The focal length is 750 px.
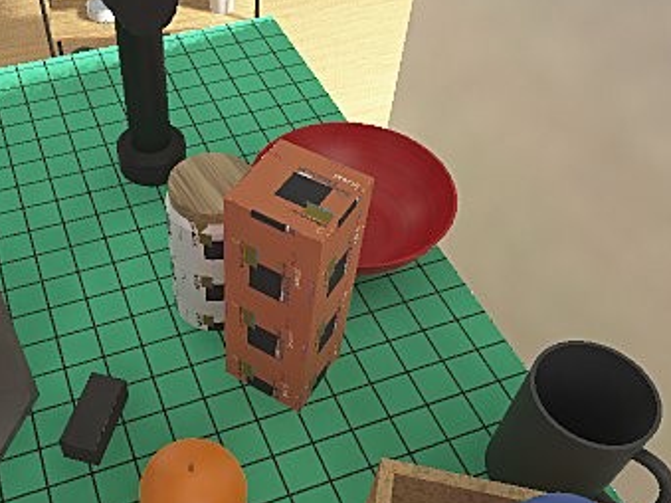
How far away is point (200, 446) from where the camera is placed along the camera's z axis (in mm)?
500

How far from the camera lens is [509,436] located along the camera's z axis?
54.1 centimetres

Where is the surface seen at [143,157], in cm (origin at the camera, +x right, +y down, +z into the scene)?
(-19.3, -9.4, 73.5)

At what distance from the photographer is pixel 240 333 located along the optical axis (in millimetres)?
566

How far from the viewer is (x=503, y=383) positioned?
643 mm

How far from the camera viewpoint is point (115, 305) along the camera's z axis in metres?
0.651

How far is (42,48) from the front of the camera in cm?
211.9

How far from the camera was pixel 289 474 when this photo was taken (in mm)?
563

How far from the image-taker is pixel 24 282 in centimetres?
65.7

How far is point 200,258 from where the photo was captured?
569 mm
